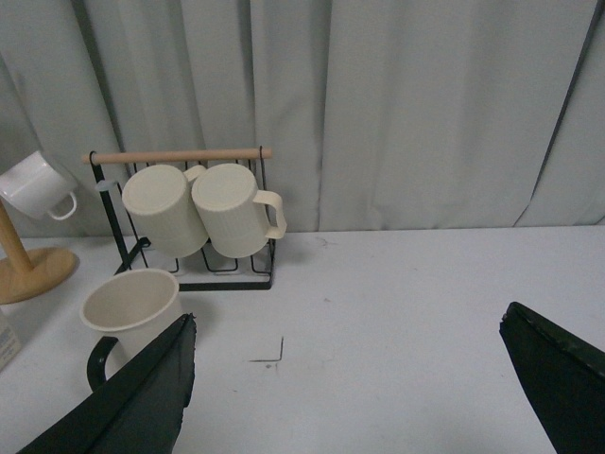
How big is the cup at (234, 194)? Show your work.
Actual span ≈ 11.6 cm
Endpoints: (221, 164), (259, 250)
Span in pixels = √((259 − 221)² + (250 − 164)²) = 94 px
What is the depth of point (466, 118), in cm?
50.9
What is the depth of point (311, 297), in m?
0.497
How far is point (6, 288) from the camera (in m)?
0.507
